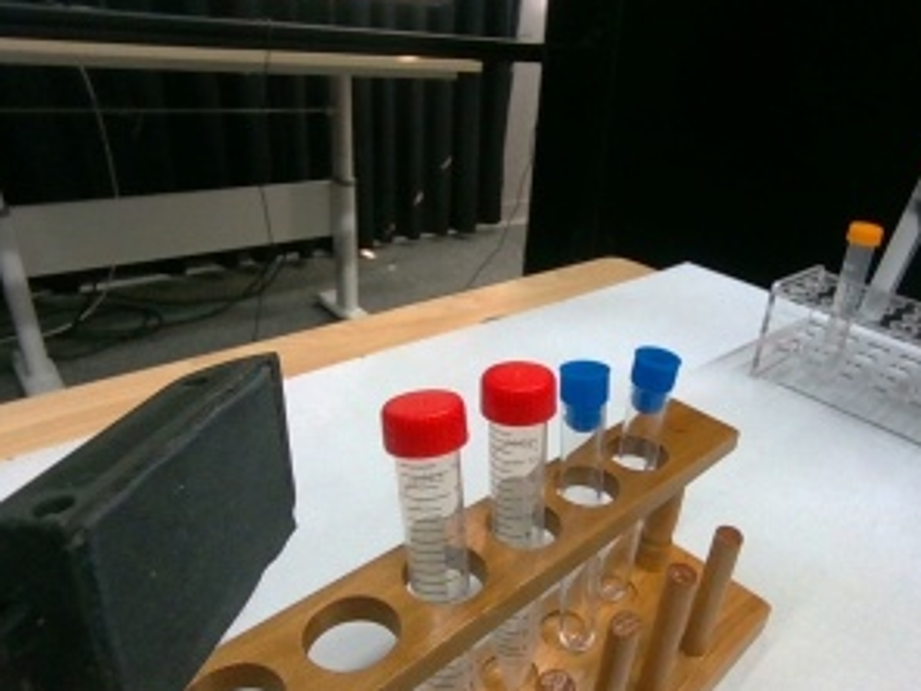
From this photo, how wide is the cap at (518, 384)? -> About 2.0 cm across.
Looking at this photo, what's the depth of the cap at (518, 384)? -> 18.3 cm.
